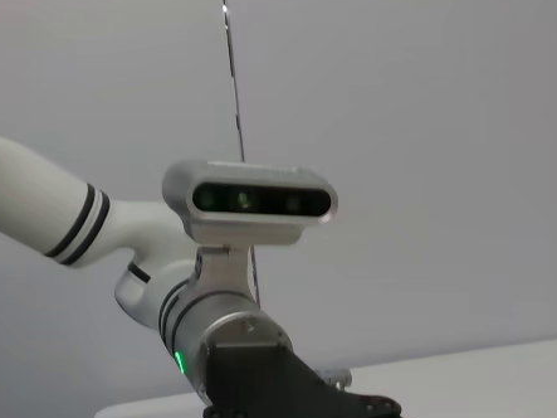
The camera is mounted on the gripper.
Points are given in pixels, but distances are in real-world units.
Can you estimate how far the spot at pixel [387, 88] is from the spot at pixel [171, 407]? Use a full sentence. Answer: The segment joining the spot at pixel [171, 407] and the spot at pixel [387, 88] has a length of 42.7 cm.
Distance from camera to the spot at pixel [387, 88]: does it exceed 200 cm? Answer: no
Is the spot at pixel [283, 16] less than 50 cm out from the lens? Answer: no
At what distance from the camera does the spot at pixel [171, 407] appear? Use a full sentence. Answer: The spot at pixel [171, 407] lies at roughly 79.5 cm from the camera.
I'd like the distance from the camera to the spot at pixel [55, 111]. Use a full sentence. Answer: The camera is separated from the spot at pixel [55, 111] by 82.6 cm.
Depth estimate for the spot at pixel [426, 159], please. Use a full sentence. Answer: From the viewpoint of this photo, the spot at pixel [426, 159] is 88.8 cm away.
